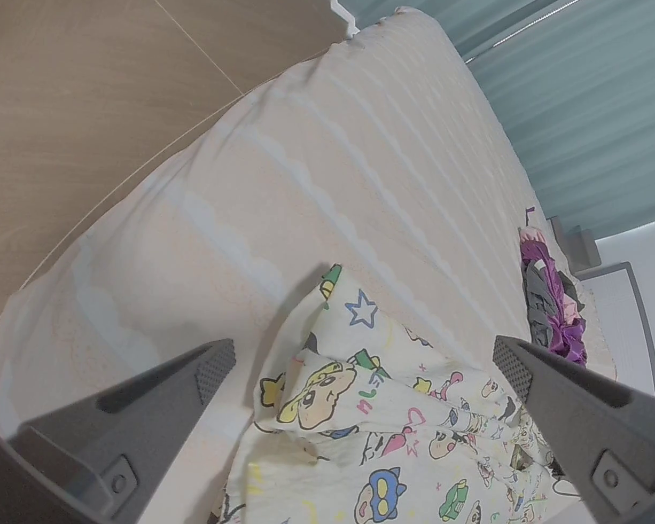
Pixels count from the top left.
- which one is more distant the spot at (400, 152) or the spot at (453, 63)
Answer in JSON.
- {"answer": "spot at (453, 63)"}
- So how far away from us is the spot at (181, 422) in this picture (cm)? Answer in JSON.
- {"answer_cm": 7.2}
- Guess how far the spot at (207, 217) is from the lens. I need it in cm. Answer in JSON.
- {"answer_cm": 15.7}
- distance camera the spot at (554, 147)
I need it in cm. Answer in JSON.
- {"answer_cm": 120.4}
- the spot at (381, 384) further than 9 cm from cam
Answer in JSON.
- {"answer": true}
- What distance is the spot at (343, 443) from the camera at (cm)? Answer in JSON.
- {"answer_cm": 15.0}
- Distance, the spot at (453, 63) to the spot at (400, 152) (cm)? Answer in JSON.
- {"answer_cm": 72.0}
